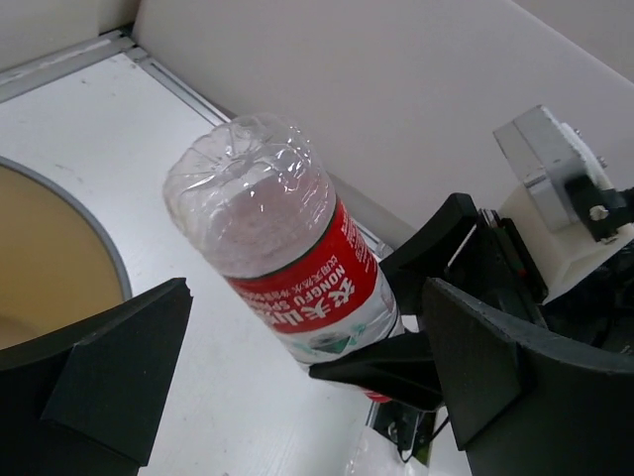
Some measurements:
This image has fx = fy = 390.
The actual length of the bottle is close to 13 cm.
